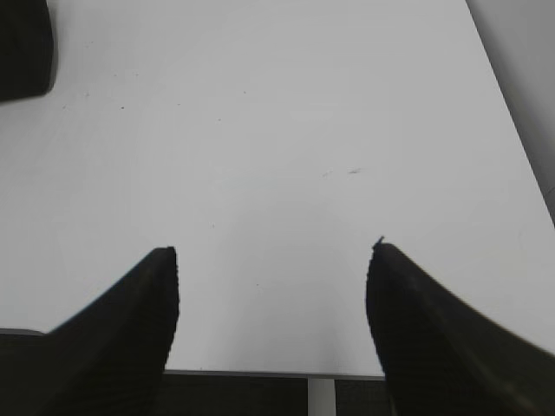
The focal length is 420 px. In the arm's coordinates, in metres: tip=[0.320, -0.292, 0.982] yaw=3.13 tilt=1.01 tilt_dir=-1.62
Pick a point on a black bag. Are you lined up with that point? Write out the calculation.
Black bag: pixel (24, 48)
Going straight down, the gripper lands at: (256, 391)
Offset right in the picture ≈ -0.208 m
Offset up in the picture ≈ 0.275 m
Picture right, in the arm's axes = (cos(yaw), sin(yaw)) = (cos(3.13), sin(3.13)) = (-1.000, 0.012)
Picture up, in the arm's axes = (-sin(yaw), cos(yaw)) = (-0.012, -1.000)
Move = offset right · picture right + offset up · picture up = -0.208 · (-1.000, 0.012) + 0.275 · (-0.012, -1.000) = (0.205, -0.277) m
Goal = tip + move = (0.320, -0.292) + (0.205, -0.277) = (0.525, -0.569) m
Distance to move = √(0.205² + (-0.277)²) = 0.345 m
Lined up (within 0.02 m)? 0.345 ≥ 0.02, so no
